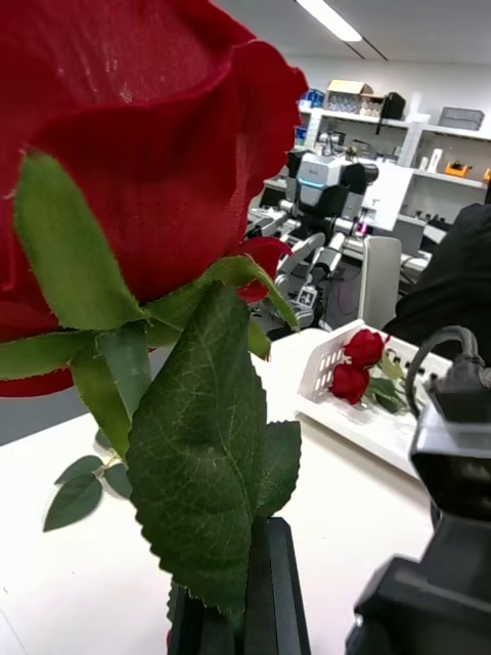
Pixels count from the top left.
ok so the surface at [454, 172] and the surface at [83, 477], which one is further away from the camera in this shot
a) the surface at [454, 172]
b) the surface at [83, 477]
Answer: a
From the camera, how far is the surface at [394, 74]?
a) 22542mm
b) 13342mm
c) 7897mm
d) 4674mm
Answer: d
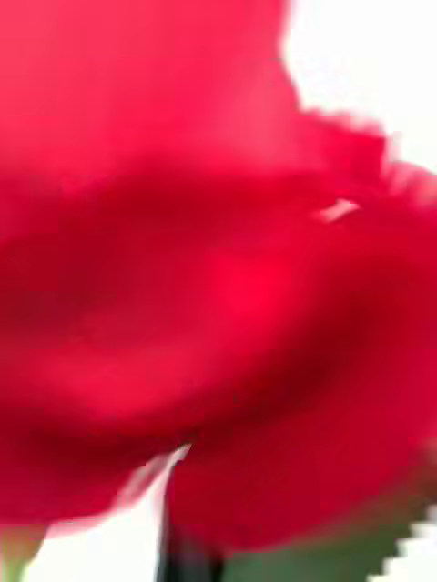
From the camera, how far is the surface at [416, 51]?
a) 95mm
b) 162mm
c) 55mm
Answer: a
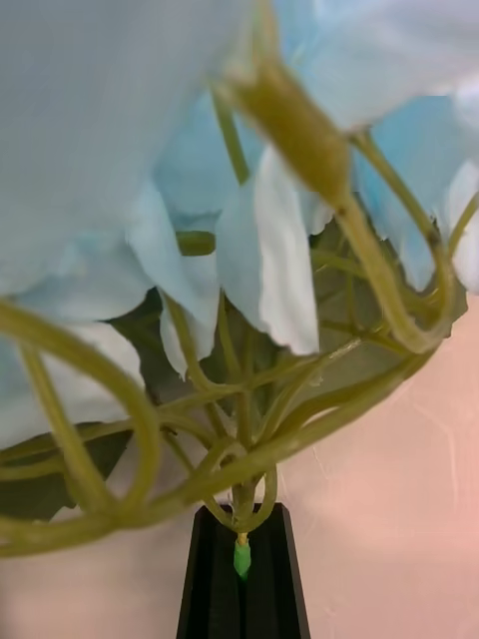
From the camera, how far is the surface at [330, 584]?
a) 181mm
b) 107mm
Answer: b
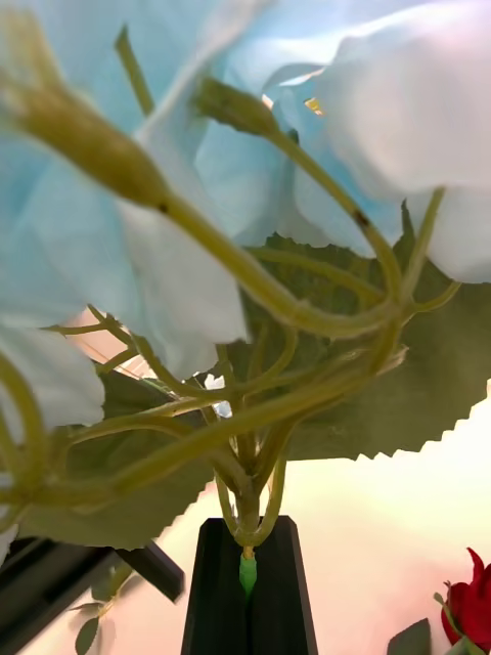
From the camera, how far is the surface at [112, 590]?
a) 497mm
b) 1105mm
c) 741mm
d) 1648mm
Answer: a
